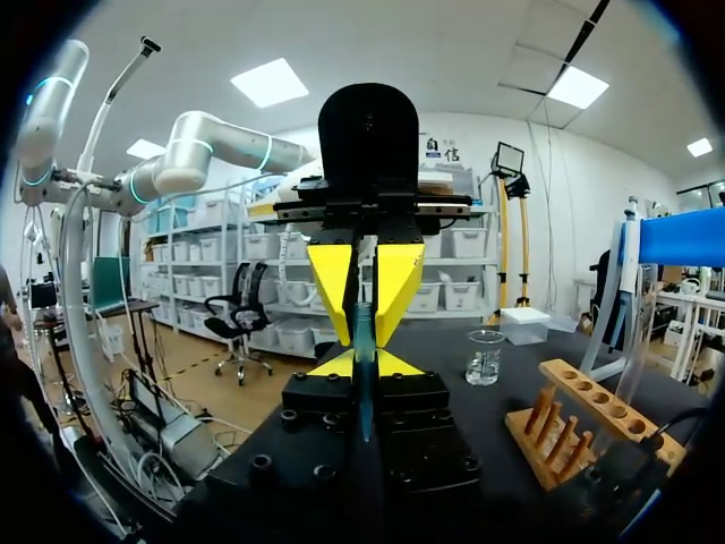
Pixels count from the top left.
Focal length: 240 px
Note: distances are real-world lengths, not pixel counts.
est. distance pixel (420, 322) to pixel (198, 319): 8.2 feet
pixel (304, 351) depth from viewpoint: 6.5 feet
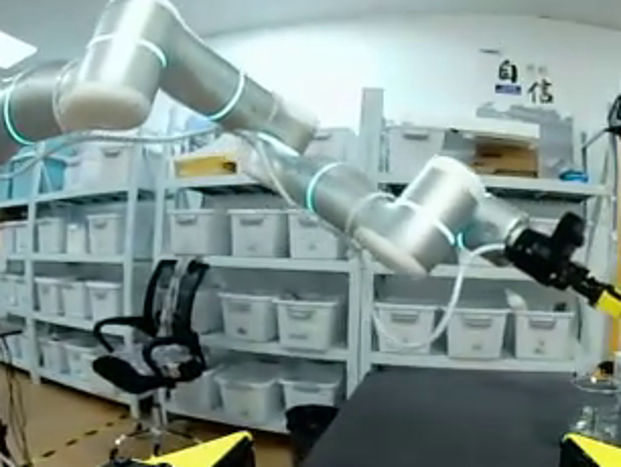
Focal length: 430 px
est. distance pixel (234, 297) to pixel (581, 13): 8.8 feet
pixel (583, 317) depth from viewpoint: 6.4 feet
